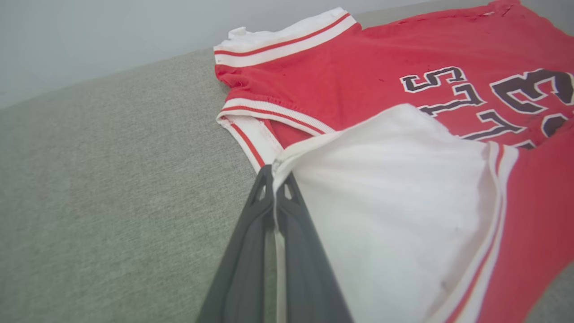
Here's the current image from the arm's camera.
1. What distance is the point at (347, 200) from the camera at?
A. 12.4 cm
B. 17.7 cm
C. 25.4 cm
A
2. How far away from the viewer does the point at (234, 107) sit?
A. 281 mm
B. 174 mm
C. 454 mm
B
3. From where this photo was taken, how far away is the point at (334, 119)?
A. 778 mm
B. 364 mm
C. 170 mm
C
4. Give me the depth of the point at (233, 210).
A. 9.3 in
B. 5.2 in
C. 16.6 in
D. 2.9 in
B
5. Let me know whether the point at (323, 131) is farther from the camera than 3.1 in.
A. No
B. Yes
B
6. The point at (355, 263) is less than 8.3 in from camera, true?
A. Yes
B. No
A
